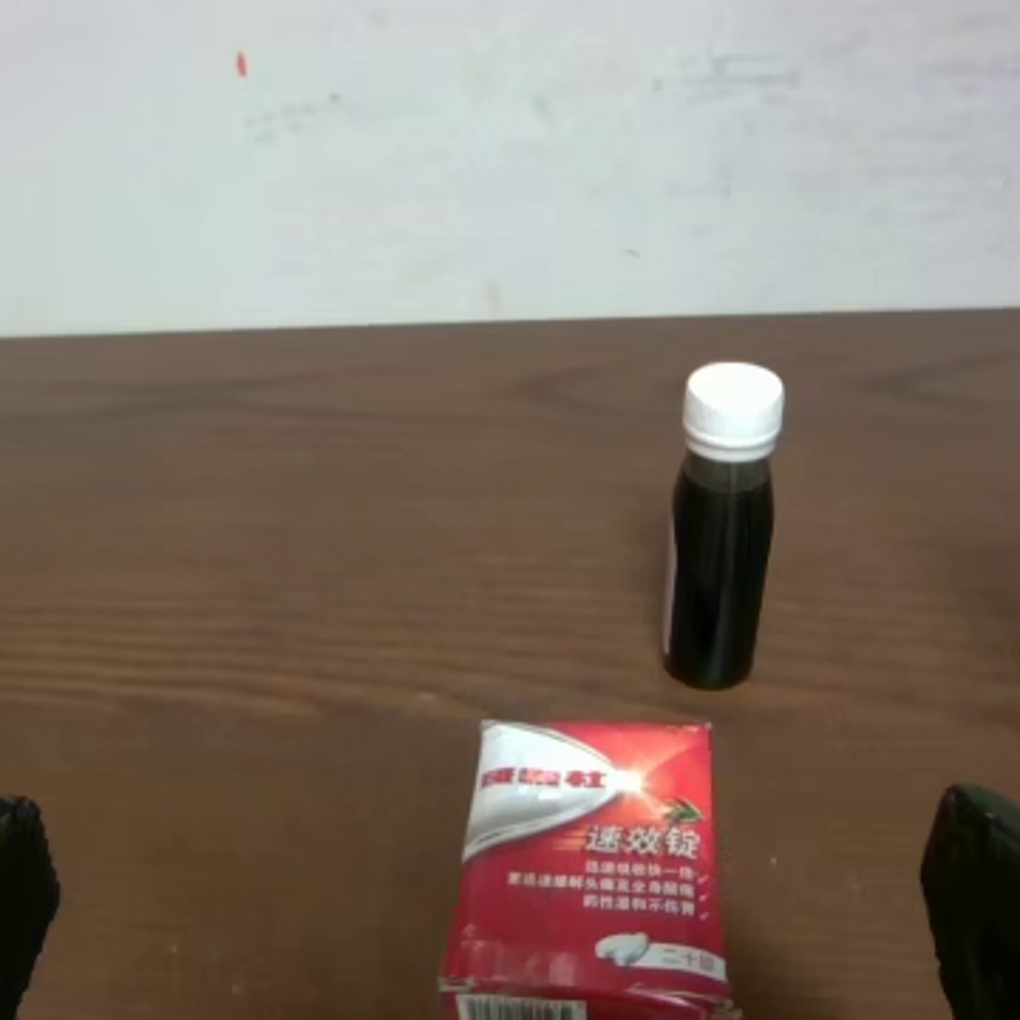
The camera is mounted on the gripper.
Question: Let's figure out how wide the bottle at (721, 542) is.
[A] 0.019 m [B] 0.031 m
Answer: B

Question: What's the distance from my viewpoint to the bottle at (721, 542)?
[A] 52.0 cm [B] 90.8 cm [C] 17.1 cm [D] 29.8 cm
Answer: D

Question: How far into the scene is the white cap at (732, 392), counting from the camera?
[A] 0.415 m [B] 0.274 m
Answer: B

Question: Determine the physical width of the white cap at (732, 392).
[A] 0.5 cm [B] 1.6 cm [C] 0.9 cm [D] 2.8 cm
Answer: D

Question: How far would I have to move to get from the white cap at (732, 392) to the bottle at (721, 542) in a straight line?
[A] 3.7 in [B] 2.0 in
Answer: B

